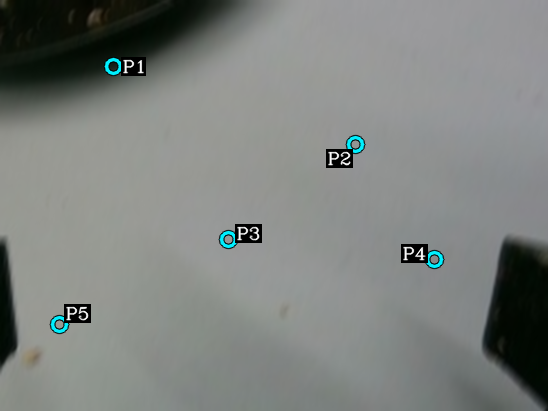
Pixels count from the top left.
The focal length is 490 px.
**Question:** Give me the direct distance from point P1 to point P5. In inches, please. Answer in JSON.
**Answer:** {"estimate_in": 4.5}

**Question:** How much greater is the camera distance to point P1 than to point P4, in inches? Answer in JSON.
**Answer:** {"estimate_in": 2.5}

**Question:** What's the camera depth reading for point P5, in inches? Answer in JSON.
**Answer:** {"estimate_in": 5.1}

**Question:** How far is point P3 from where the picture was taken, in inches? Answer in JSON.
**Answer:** {"estimate_in": 5.6}

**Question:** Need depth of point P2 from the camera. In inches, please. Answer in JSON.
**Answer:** {"estimate_in": 6.3}

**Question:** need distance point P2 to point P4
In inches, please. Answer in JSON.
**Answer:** {"estimate_in": 1.8}

